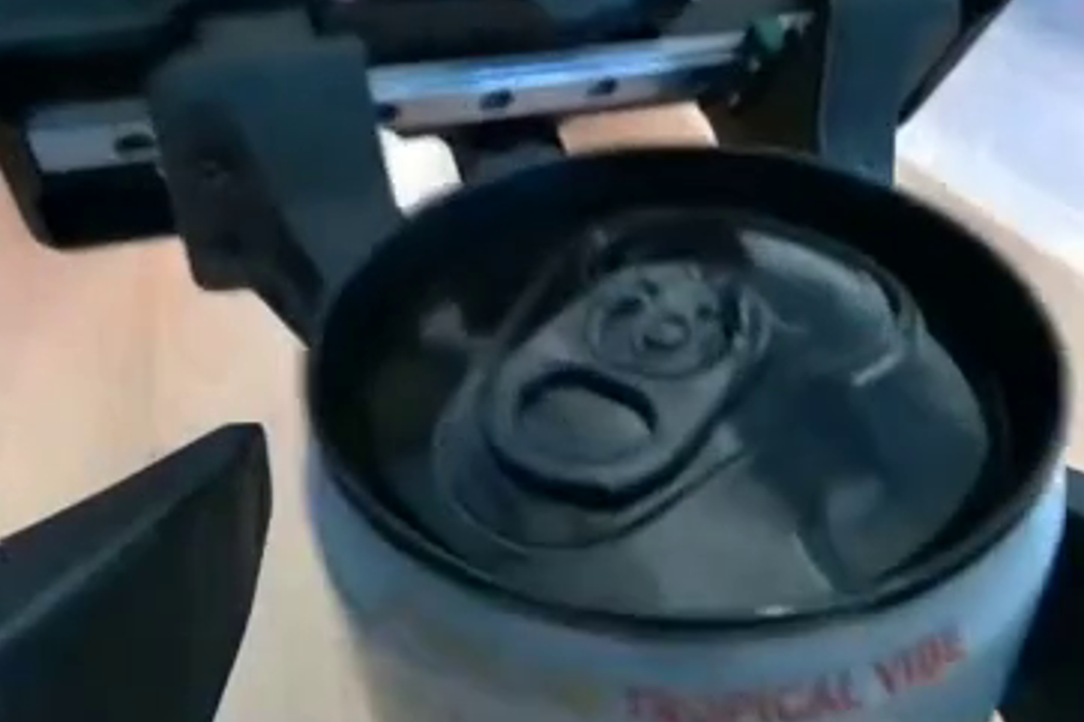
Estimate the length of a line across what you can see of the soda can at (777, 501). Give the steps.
Physical span ≈ 6.0 cm
Opposite edges: (309, 501), (1064, 501)
Apparent span = 1064 - 309 = 755 px
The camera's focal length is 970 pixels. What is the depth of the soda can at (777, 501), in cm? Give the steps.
Distance = focal length × physical span / apparent span = 970 × 6.0 / 755 = 7.7 cm
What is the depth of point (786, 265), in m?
0.094
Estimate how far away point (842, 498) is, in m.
0.078
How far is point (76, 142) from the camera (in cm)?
14.8
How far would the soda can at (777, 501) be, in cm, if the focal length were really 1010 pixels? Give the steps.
Distance = focal length × physical span / apparent span = 1010 × 6.0 / 755 = 8.0 cm
